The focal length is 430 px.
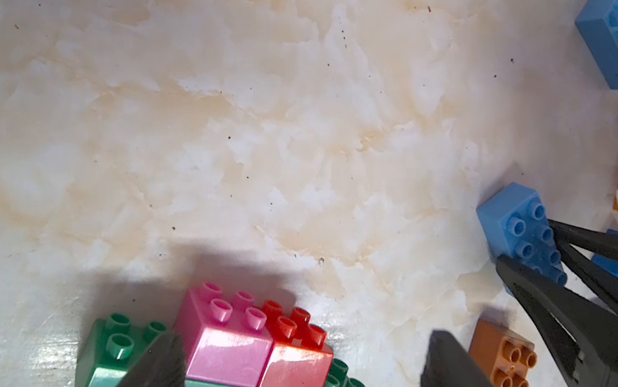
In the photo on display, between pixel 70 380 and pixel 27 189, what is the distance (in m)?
0.075

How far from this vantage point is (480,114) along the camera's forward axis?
0.256m

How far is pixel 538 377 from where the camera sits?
325 mm

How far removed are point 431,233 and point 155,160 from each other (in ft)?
0.524

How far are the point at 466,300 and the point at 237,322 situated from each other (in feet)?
0.519

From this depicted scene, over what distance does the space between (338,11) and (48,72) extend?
0.129 metres

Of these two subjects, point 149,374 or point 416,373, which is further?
point 416,373

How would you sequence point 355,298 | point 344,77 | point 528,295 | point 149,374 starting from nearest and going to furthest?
point 149,374 → point 344,77 → point 355,298 → point 528,295

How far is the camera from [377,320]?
0.819 ft

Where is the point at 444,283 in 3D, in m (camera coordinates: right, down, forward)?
(0.080, 0.047, 0.267)

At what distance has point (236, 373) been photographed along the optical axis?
0.178 meters

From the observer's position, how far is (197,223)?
191 mm

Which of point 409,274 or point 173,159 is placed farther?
point 409,274

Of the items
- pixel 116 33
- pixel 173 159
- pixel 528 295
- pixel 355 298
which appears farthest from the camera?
pixel 528 295

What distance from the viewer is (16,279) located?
16.4 centimetres

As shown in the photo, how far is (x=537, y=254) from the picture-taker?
27.0 cm

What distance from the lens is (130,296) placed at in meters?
0.185

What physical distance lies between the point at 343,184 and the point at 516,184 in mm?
122

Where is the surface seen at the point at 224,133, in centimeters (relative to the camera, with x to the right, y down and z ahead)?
(-3.8, -2.6, 18.8)

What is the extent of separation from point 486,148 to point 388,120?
76mm

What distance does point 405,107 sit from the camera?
9.07 inches

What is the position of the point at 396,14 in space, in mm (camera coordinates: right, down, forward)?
(47, -89, 216)

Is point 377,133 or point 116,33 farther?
point 377,133
